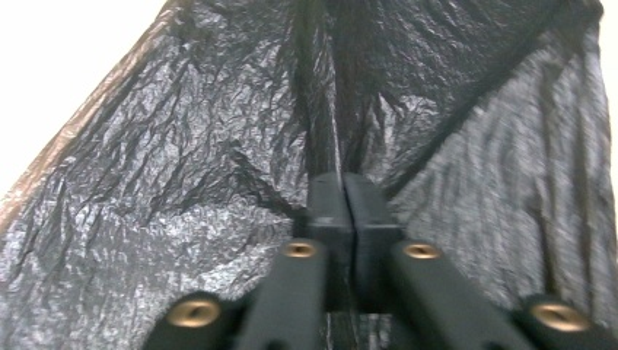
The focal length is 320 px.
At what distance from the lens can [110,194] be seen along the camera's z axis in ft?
0.389

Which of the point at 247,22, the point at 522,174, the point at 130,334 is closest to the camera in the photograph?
the point at 130,334

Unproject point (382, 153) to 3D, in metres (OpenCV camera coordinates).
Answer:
(0.031, -0.009, 0.133)

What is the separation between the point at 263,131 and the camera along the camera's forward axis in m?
0.139

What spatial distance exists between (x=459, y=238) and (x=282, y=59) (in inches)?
4.64

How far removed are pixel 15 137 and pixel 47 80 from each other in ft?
0.114

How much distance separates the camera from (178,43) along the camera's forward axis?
0.165 m

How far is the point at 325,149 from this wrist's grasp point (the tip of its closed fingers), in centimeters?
2.7

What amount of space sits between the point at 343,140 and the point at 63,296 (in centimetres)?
11.3

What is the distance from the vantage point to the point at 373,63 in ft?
0.535

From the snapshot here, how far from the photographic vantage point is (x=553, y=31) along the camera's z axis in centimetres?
17.2

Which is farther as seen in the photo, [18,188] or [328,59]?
[328,59]

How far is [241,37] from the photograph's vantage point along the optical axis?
0.169 meters

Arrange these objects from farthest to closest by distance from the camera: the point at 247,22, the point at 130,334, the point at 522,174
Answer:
the point at 247,22, the point at 522,174, the point at 130,334

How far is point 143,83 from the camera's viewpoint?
149 mm

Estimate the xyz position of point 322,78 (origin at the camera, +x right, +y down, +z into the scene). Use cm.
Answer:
(0.7, -4.8, 15.7)

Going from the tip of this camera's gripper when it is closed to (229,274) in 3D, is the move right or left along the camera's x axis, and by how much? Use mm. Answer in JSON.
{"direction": "left", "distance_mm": 35}

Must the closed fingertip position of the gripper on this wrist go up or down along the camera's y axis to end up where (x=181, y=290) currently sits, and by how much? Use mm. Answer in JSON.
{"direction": "down", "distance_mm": 31}

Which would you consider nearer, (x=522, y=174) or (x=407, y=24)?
(x=522, y=174)

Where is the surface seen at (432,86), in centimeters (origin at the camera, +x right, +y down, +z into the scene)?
(6.1, -4.4, 15.6)

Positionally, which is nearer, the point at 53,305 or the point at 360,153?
the point at 53,305

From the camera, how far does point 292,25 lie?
17.3 centimetres

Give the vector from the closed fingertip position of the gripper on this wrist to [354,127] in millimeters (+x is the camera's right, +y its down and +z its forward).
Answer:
(12, -27, 28)

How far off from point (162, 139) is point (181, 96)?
0.026 m

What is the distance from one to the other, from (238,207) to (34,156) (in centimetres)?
8.9

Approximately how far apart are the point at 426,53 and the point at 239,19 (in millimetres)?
103

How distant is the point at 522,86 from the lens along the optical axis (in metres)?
0.158
